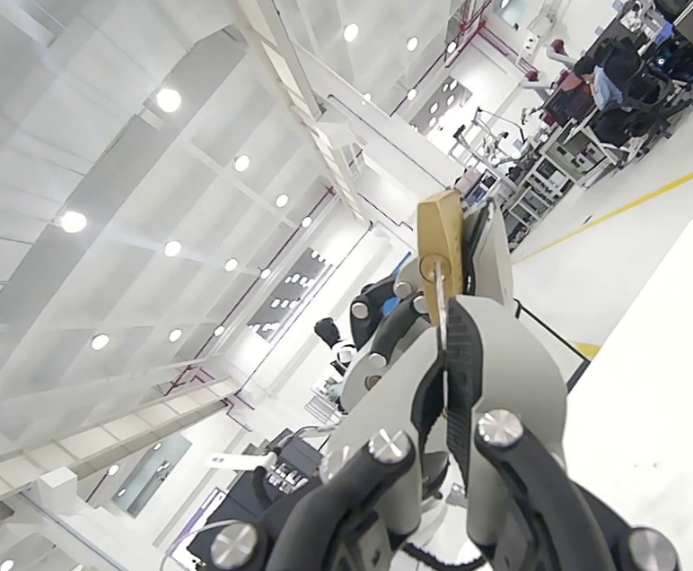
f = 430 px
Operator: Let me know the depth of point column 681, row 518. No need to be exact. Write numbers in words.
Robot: twenty-five centimetres
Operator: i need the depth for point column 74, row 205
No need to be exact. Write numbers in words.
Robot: three hundred seventy-eight centimetres
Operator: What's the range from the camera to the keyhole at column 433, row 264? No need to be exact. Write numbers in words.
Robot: fifteen centimetres
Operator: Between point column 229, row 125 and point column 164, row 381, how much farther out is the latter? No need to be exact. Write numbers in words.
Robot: one hundred forty-eight centimetres
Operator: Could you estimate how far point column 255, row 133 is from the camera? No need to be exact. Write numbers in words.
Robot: five hundred seven centimetres
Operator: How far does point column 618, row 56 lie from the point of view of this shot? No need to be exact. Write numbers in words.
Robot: three hundred sixty-four centimetres
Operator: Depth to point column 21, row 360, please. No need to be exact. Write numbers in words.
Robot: four hundred twenty-two centimetres
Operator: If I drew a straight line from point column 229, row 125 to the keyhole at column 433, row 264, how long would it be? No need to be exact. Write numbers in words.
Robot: five hundred centimetres
